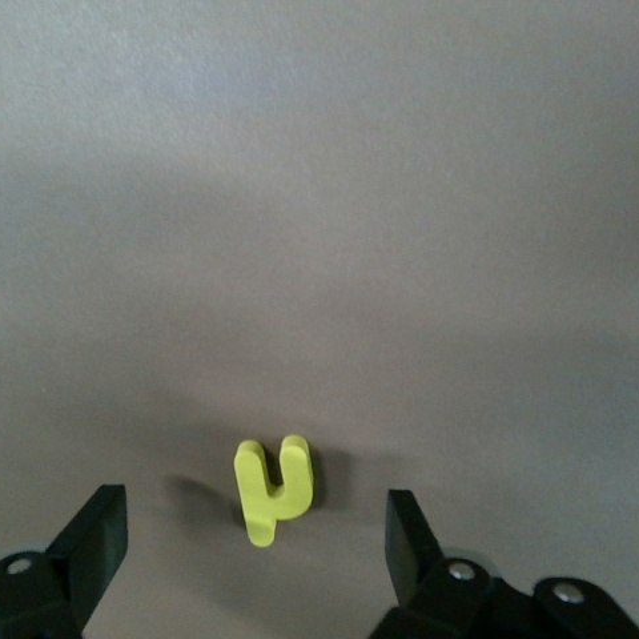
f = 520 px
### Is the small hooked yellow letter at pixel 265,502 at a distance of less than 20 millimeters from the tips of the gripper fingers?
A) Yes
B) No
A)

